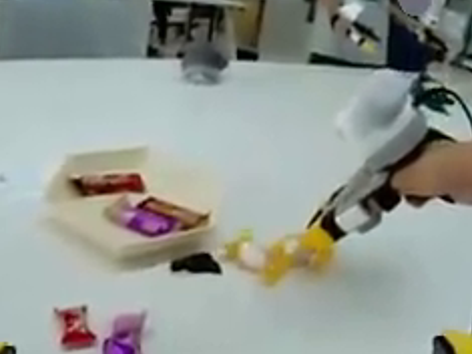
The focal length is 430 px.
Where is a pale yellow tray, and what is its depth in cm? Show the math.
Position in the image: (175, 182)
Endpoints: (47, 207), (217, 207)
Size in pixels = 217 - 47 = 170 px
Real size ≈ 20.5 cm
Depth = focal length * real size / size in pixels = 430 * 20.5 / 170 = 51.9 cm
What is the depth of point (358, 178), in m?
0.402
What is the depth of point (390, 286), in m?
0.445
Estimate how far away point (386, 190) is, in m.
0.368
